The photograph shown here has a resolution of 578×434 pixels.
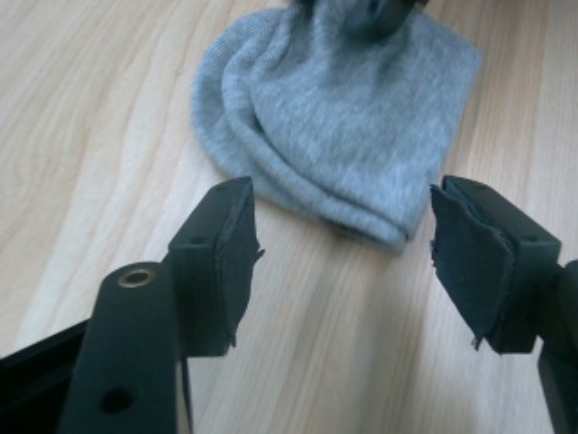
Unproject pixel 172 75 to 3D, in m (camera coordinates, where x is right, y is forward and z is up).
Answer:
(-0.052, 0.181, 0.064)

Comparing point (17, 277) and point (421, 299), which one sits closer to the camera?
point (421, 299)

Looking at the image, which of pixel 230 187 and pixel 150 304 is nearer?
pixel 150 304

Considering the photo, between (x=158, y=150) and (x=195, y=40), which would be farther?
(x=195, y=40)

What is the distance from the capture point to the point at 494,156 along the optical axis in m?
0.141

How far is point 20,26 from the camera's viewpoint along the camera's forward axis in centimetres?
20.9

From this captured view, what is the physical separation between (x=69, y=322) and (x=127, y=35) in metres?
0.137

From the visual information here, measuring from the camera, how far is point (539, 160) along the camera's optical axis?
138 mm

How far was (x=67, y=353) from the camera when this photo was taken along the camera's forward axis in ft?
0.217

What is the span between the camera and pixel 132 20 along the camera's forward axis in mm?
201

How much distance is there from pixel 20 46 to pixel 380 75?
0.177 metres

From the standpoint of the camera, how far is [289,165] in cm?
13.5

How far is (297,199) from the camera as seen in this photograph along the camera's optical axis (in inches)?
5.41

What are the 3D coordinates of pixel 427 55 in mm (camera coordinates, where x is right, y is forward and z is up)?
(55, 152, 65)

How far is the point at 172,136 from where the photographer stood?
0.165 meters

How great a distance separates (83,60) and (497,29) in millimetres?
192

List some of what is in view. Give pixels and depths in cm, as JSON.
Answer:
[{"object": "small grey knitted sock", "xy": [336, 127], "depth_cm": 13.9}]

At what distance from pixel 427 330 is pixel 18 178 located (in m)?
0.167
